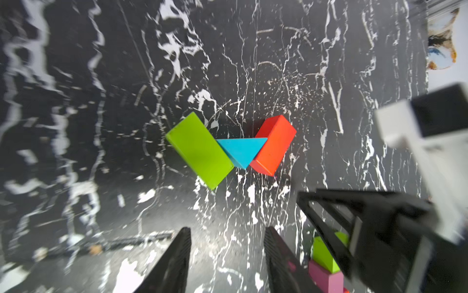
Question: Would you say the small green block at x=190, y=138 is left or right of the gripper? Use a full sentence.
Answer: The small green block at x=190, y=138 lies to the gripper's left.

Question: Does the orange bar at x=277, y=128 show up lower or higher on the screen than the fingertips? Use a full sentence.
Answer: The orange bar at x=277, y=128 is higher in the image.

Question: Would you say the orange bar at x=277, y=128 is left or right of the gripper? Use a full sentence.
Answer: The orange bar at x=277, y=128 lies to the gripper's right.

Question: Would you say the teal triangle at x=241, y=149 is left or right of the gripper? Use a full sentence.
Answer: The teal triangle at x=241, y=149 lies to the gripper's right.

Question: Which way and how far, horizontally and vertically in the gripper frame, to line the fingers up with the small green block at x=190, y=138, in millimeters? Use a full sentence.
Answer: To center the small green block at x=190, y=138 on the tool axis, the gripper moves 31mm left and 30mm up.

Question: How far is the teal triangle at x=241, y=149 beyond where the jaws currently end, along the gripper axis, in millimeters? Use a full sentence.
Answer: Ignoring sideways offset, the teal triangle at x=241, y=149 is ahead of the fingertips along the tool axis by 73mm.

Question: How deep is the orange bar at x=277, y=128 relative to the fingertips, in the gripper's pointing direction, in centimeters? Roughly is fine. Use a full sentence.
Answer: Along where the gripper points, the separation between its tips and the orange bar at x=277, y=128 is 10cm.

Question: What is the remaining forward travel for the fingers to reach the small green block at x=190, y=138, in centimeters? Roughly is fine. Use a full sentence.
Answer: To be level with the small green block at x=190, y=138, the gripper must still advance 6cm.

